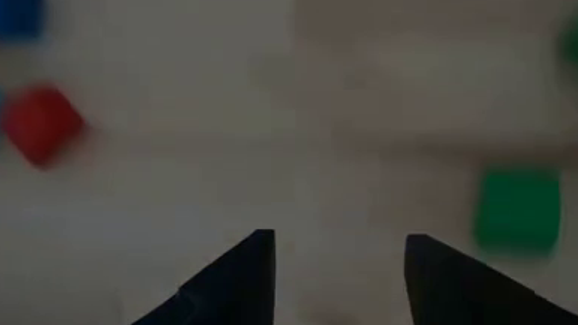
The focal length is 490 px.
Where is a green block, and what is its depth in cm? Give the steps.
Pixel: (517, 207)
Edge pixels: (475, 212), (560, 212)
Apparent size = 560 - 475 = 85 px
Physical size ~ 3.3 cm
Depth = focal length * physical size / apparent size = 490 * 3.3 / 85 = 19.0 cm
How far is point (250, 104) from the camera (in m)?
0.251
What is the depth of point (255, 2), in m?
0.251
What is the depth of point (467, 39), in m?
0.225
